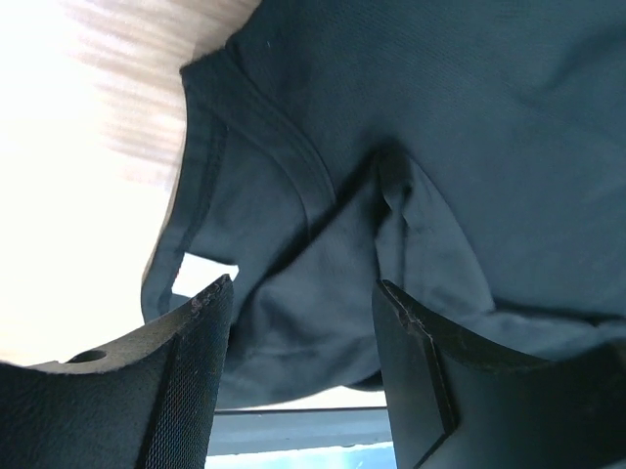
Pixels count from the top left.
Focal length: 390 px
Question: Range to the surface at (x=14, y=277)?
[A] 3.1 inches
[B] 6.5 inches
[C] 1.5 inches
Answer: B

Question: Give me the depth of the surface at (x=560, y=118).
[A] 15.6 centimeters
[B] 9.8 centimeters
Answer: A

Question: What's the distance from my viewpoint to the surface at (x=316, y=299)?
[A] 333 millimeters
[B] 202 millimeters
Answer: B

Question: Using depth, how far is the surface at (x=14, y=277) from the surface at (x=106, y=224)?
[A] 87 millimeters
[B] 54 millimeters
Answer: B

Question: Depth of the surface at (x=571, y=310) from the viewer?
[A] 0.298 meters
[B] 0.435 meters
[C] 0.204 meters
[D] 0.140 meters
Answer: A

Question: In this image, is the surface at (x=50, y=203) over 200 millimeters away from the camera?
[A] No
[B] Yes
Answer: A

